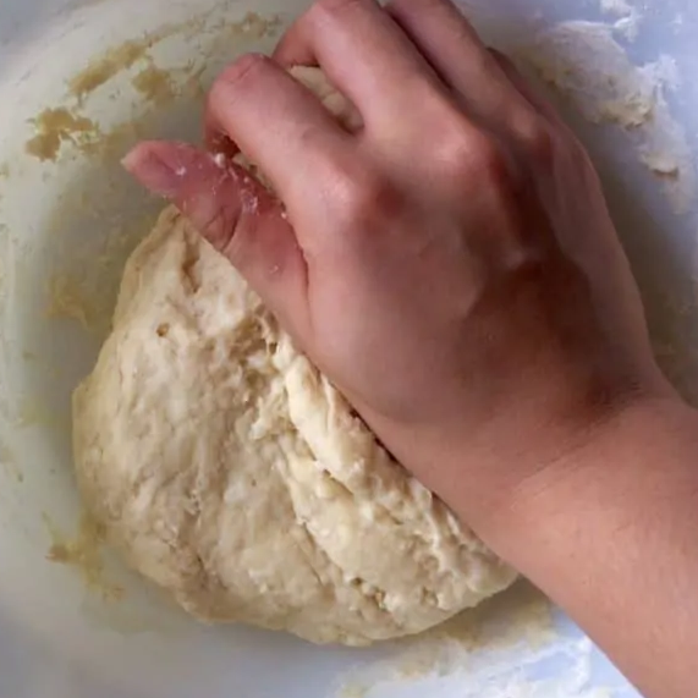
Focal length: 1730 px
Operator: Need depth of the dough located at x=254, y=463 from the camera. Use cm. Reply in plain English.
Robot: Roughly 62.0 cm from the viewpoint.
Operator: Please give distance of the spot at pixel x=55, y=226 from the dough located at x=254, y=463. Use cm. Reply in plain English.
Robot: It comes to 12.2 cm.
Operator: what is distance of the spot at pixel x=367, y=342 to the camera
Use cm. Reply in plain English.
Robot: About 54.1 cm from the camera.
Operator: Now determine: the spot at pixel x=55, y=226 or the spot at pixel x=404, y=303, which is farther from the camera? Reply in plain English.
Robot: The spot at pixel x=55, y=226, I'd say.
Operator: Next, the distance between the spot at pixel x=404, y=303 and the spot at pixel x=130, y=520. Use cm. Reply in plain English.
Robot: About 14.3 cm.
